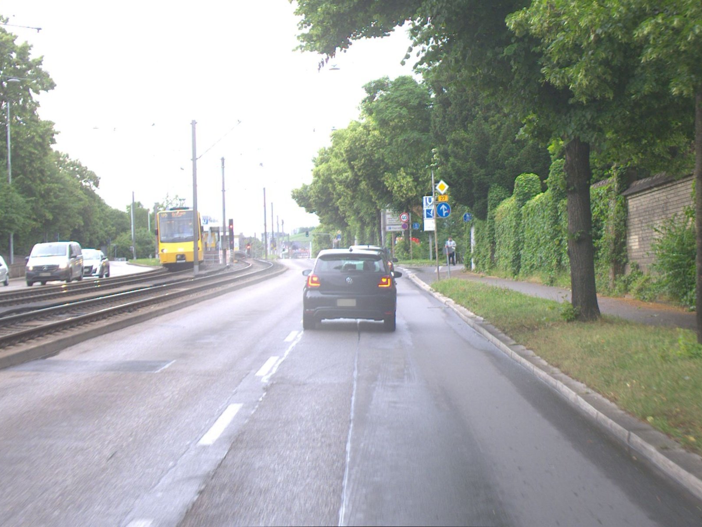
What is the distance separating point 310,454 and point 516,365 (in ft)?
25.5

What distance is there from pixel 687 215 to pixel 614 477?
20754mm

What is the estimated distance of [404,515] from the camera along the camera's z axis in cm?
830

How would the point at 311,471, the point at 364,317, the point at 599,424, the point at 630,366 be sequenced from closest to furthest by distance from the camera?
1. the point at 311,471
2. the point at 599,424
3. the point at 630,366
4. the point at 364,317

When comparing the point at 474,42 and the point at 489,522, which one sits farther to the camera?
the point at 474,42

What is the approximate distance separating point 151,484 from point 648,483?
312cm

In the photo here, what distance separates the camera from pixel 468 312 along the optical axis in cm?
3034

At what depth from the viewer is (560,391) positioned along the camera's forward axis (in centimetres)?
1499

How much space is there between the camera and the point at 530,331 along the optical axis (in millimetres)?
22273

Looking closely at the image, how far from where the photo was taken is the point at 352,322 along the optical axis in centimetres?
2659

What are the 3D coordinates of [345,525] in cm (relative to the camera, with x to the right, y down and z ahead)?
(-3, 140, 808)

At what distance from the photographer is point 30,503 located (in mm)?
8592

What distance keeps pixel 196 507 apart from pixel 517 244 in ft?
160

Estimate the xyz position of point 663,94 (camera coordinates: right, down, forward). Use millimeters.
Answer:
(4275, -2297, 20540)

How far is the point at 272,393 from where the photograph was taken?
1480 cm

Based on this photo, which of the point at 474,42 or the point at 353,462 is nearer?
the point at 353,462

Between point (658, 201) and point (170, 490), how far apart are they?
83.5 ft

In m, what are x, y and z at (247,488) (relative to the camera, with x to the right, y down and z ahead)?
(-0.62, 1.35, 9.09)

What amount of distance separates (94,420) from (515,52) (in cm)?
1097

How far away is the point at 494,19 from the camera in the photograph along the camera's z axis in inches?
953

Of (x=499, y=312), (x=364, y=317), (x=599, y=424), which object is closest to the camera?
(x=599, y=424)

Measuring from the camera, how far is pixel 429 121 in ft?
245

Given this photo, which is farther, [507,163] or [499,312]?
[507,163]
